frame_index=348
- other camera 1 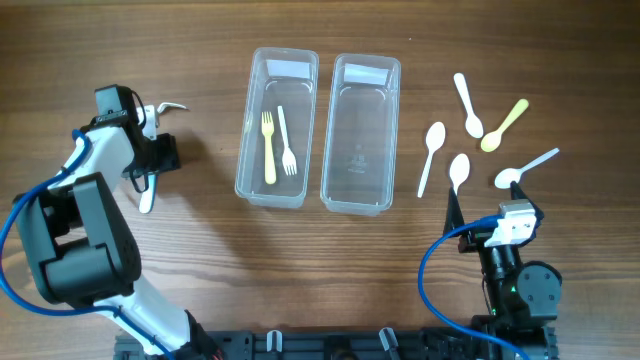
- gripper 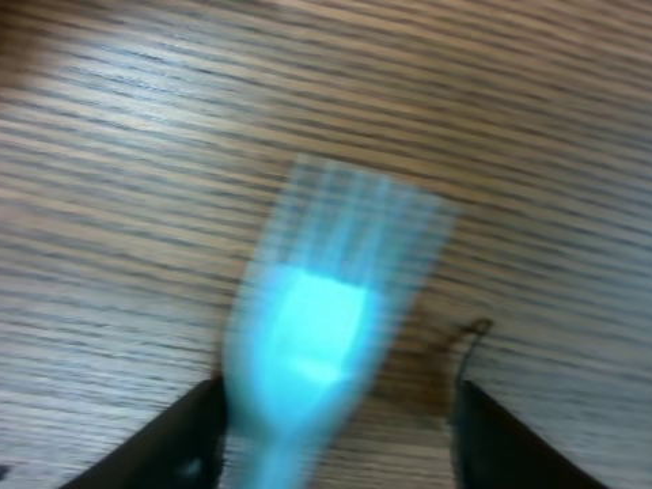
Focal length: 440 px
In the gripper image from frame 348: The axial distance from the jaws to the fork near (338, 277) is 0.8 centimetres.
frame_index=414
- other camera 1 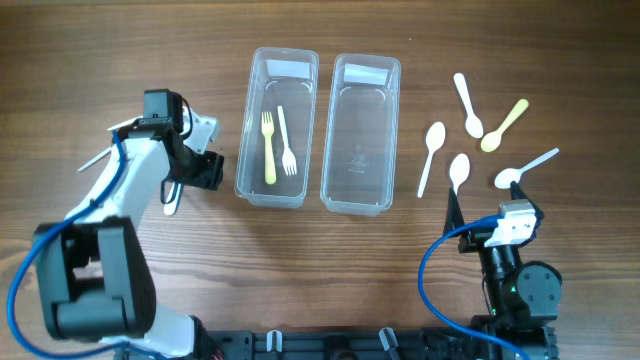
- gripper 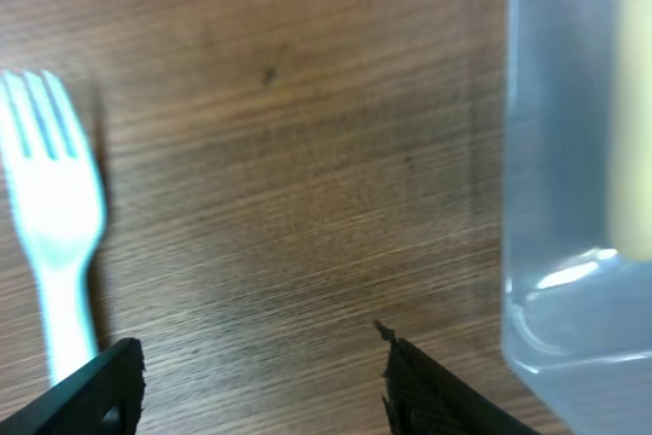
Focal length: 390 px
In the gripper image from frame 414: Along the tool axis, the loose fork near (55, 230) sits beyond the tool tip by 3.9 centimetres.
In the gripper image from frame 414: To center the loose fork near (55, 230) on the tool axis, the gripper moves 6.7 centimetres to the left and 1.4 centimetres up.
